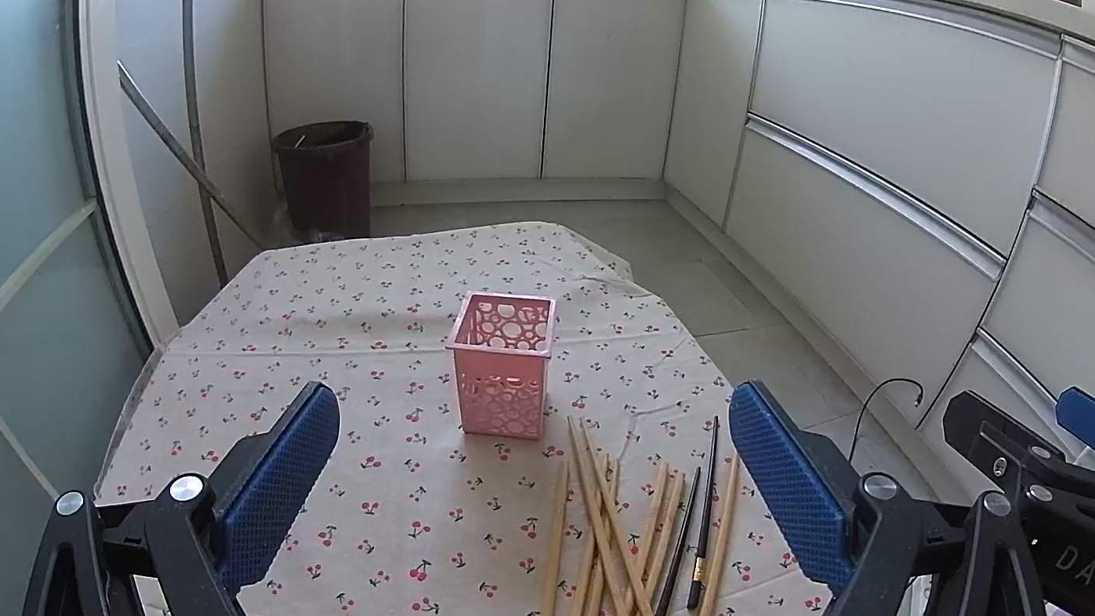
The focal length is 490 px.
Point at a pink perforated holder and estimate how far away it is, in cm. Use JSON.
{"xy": [504, 365], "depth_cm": 35.3}
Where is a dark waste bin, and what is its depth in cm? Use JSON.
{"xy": [324, 177], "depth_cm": 103.0}
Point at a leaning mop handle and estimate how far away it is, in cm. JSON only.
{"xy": [189, 95], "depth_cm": 58.9}
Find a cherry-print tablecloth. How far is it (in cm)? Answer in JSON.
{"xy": [349, 338], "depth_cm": 49.5}
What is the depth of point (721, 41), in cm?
112.3
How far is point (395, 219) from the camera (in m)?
1.353
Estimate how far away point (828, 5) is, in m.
0.730
